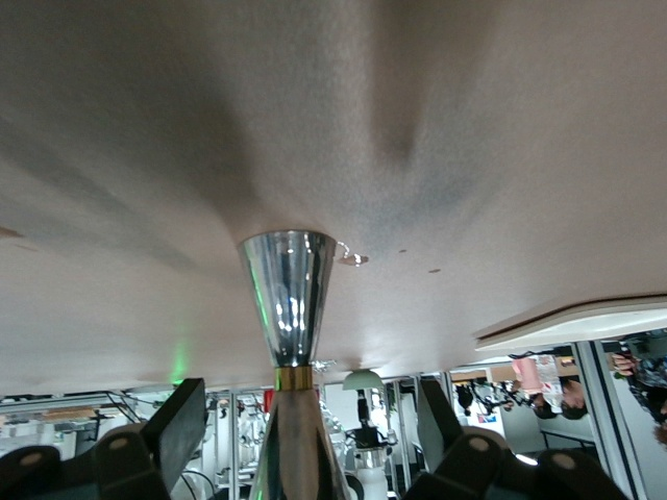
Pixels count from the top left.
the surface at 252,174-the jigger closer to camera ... The surface at 252,174.
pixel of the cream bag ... Not in frame.
